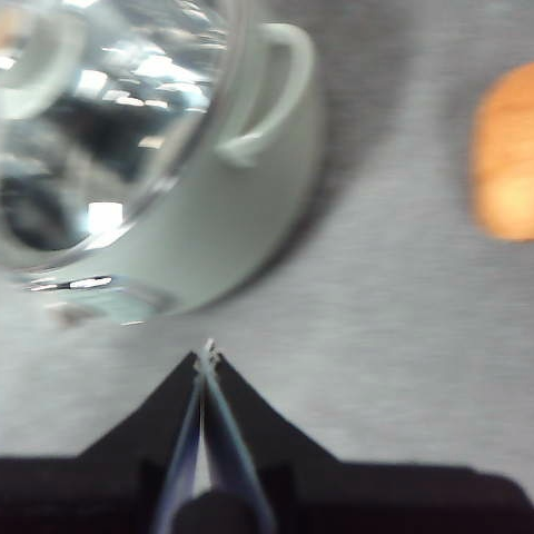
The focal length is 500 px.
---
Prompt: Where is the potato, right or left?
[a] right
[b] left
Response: [a]

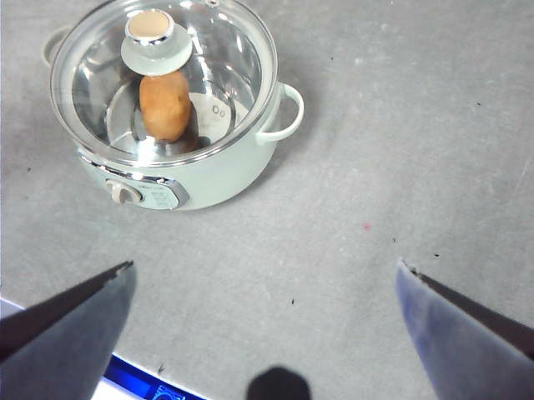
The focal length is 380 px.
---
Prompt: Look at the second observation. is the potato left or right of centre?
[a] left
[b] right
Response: [a]

